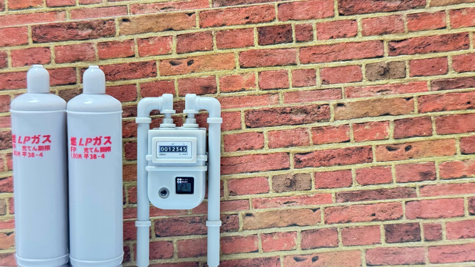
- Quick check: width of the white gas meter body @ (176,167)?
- 2.6 cm
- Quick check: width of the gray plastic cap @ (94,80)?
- 0.9 cm
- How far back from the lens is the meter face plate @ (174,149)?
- 20.2 cm
